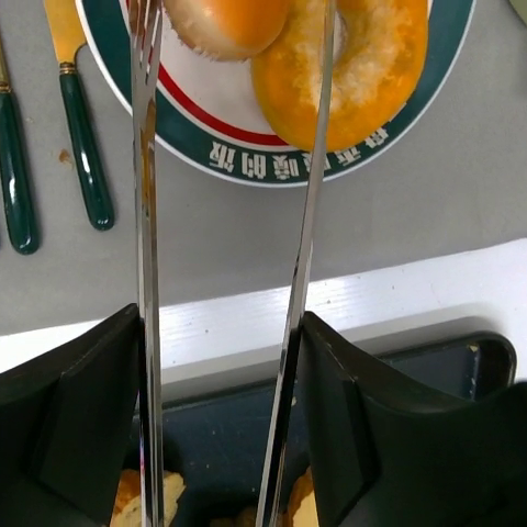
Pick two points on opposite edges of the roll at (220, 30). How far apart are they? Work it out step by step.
Physical span ≈ 4.5 cm
Edges: (176, 30), (280, 30)
Apparent span = 280 − 176 = 104 px
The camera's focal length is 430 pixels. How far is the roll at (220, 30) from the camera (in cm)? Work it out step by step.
Depth = focal length × physical span / apparent span = 430 × 4.5 / 104 = 18.6 cm
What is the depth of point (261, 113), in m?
0.234
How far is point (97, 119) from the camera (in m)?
0.225
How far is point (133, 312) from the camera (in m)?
0.137
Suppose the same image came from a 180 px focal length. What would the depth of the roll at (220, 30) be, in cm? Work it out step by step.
Depth = focal length × physical span / apparent span = 180 × 4.5 / 104 = 7.8 cm
